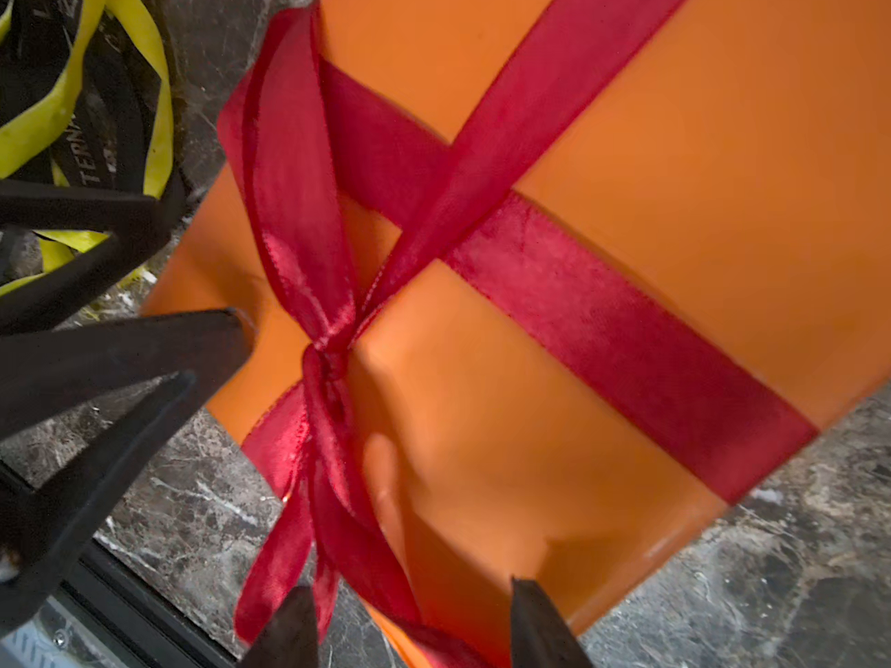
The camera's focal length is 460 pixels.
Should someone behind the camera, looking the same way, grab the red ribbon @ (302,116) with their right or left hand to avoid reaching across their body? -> left
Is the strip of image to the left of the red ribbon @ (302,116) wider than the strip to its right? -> no
